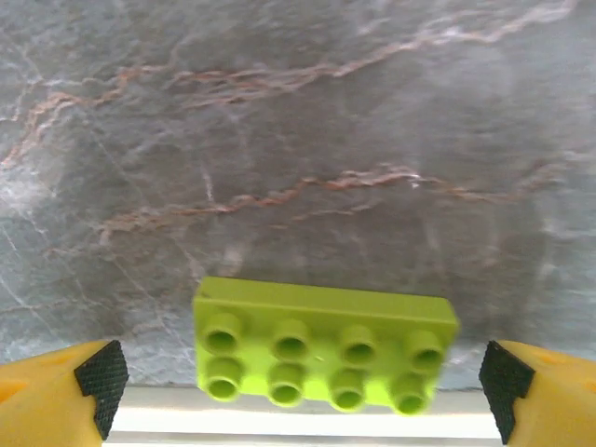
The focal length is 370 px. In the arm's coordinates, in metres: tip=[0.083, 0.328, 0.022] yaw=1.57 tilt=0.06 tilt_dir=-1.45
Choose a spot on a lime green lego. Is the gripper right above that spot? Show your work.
Lime green lego: at (325, 345)
Spot straight below the gripper: (303, 357)
Error right in the image ~ 0.005 m
Error up in the image ~ 0.006 m
Image right, in the arm's axes = (cos(yaw), sin(yaw)) = (cos(1.57), sin(1.57)) = (0.001, 1.000)
Image up, in the arm's axes = (-sin(yaw), cos(yaw)) = (-1.000, 0.001)
Move = error right * image right + error up * image up = 0.005 * (0.001, 1.000) + 0.006 * (-1.000, 0.001) = (-0.006, 0.005) m
Goal = tip + move = (0.083, 0.328) + (-0.006, 0.005) = (0.077, 0.333) m
Length of the move = sqrt((-0.006)**2 + 0.005**2) = 0.008 m
Lined up (within 0.02 m)? 0.008 < 0.02, so yes
